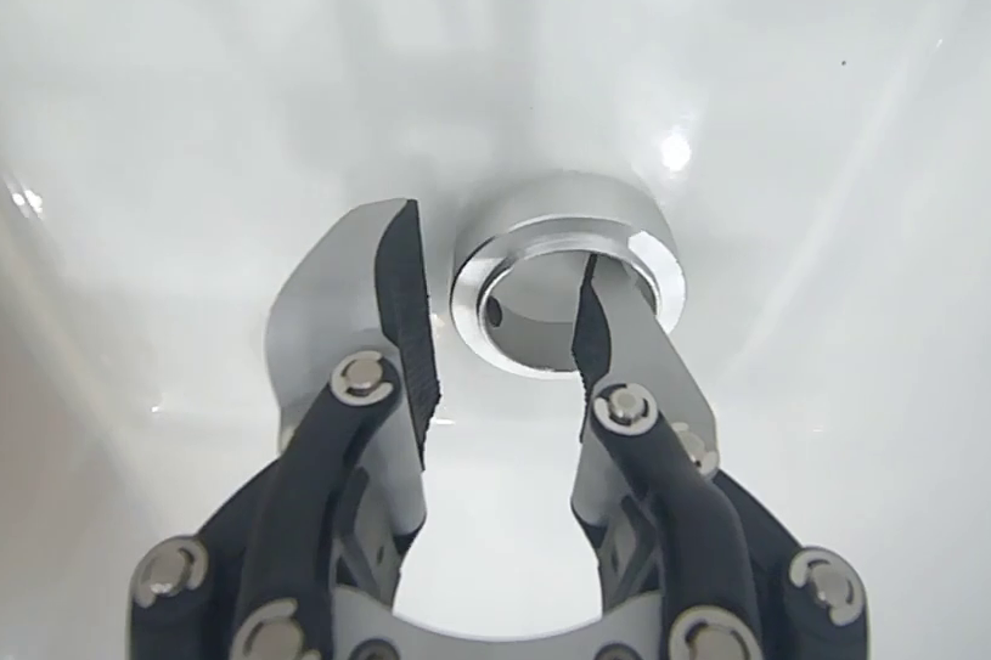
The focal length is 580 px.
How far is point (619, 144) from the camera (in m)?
0.113
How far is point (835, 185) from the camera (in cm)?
11.9
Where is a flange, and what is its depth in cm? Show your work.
Pixel: (522, 254)
Edges: (454, 321), (666, 226)
Span in the image = √((666 - 454)² + (321 - 226)²) = 232 px
True span ≈ 4.9 cm
Distance = focal length · true span / span in the image = 580 · 4.9 / 232 = 12.2 cm
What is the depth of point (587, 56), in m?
0.101
